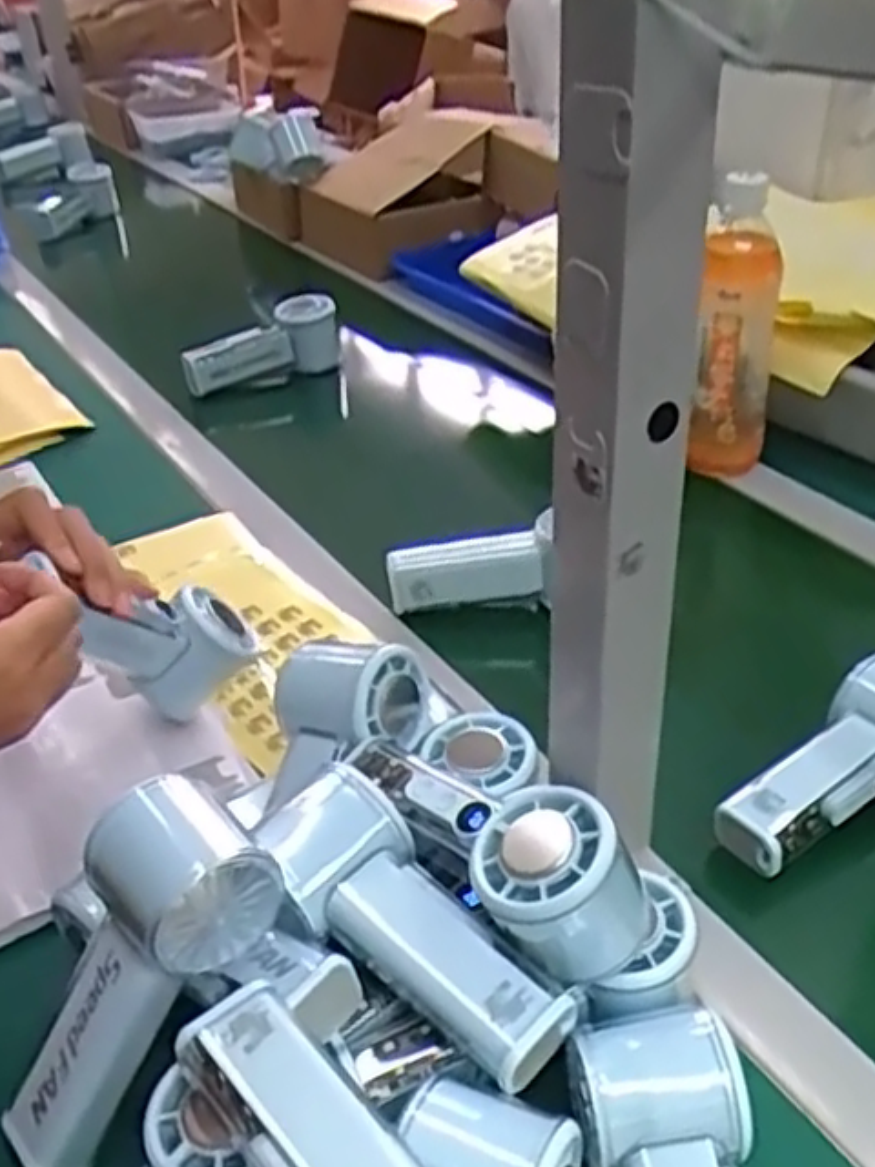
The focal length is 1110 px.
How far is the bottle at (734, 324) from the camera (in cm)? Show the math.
Edges: (752, 172), (721, 477)
Physical size ≈ 22.9 cm
Apparent size = sqrt((752 - 721)^2 + (477 - 172)^2) = 307 px
Distance = focal length * physical size / apparent size = 1110 * 22.9 / 307 = 82.8 cm
